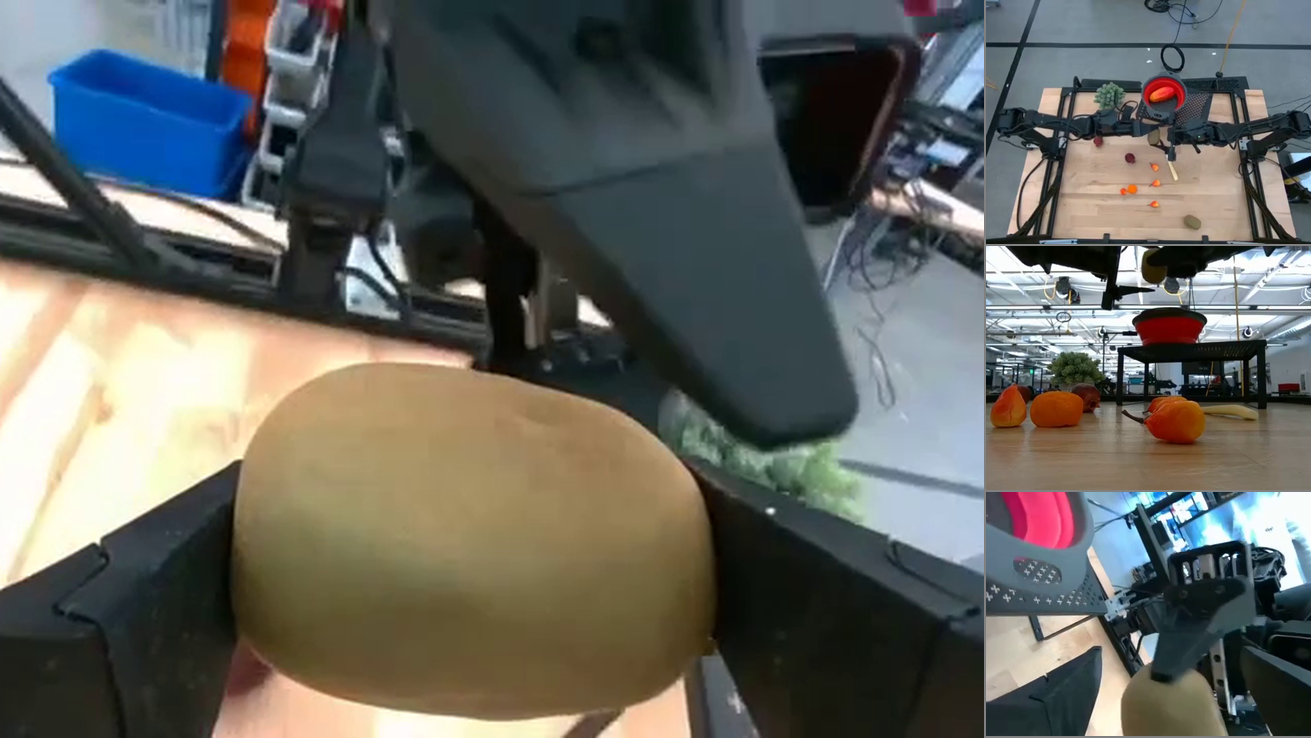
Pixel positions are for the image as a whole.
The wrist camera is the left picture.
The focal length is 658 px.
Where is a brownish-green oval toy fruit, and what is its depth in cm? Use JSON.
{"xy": [470, 544], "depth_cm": 8.3}
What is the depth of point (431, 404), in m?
0.09
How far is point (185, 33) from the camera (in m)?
2.48
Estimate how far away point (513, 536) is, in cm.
8.3
